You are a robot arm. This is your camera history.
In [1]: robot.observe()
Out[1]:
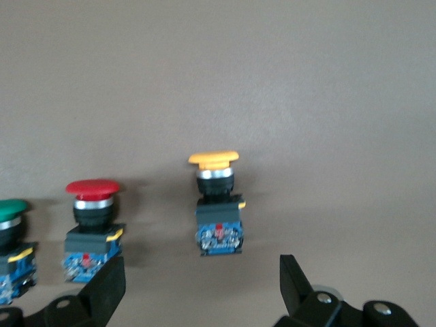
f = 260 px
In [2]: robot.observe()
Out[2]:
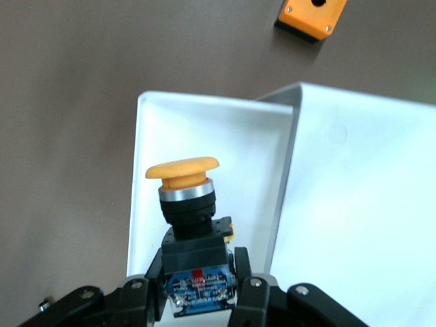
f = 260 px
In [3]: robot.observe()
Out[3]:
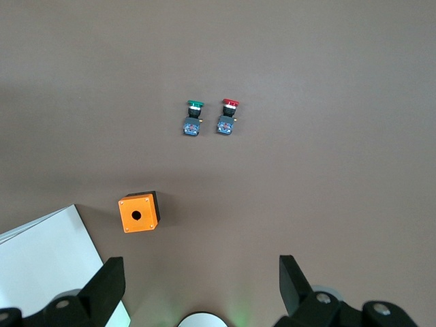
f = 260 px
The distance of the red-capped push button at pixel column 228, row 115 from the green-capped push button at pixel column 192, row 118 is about 0.083 m.
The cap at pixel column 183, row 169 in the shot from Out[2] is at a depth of 0.132 m.
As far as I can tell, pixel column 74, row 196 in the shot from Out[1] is 0.227 m from the camera.
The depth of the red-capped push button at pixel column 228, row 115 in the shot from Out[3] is 0.611 m.
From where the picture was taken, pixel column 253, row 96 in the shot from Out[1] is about 0.221 m away.
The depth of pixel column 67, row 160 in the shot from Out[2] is 0.469 m.
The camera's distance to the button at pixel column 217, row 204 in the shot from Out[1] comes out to 0.204 m.
